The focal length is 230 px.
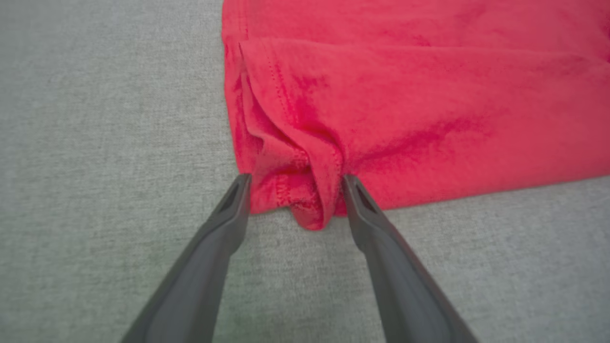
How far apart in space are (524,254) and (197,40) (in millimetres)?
226

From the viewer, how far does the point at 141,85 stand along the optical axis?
0.138 m

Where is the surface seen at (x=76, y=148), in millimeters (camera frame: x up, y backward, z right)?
(7, -118, -119)

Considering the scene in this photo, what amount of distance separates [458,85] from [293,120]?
0.346ft

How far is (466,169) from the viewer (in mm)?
124

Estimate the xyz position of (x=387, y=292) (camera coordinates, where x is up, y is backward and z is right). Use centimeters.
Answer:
(-3.5, -6.3, 2.2)

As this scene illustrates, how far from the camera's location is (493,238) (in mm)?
113

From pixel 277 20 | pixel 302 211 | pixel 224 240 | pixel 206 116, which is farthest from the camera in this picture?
pixel 277 20

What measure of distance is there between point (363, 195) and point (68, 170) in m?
0.142

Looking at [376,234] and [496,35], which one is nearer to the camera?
[376,234]

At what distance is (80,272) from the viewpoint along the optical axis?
0.094 meters

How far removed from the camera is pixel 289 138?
0.370 ft

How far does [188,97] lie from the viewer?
134 millimetres

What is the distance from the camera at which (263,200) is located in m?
0.109

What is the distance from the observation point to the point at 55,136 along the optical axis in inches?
4.75

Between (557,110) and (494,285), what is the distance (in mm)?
122

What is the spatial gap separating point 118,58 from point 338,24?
14.8cm

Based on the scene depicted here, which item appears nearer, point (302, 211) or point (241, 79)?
point (302, 211)

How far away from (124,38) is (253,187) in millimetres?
148

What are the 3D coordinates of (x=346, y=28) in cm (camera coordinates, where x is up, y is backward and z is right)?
(9.4, -16.4, 2.9)

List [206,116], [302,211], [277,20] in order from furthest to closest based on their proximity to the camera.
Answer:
1. [277,20]
2. [206,116]
3. [302,211]

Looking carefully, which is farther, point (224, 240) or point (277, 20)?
point (277, 20)

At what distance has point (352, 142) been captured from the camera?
11.6 centimetres
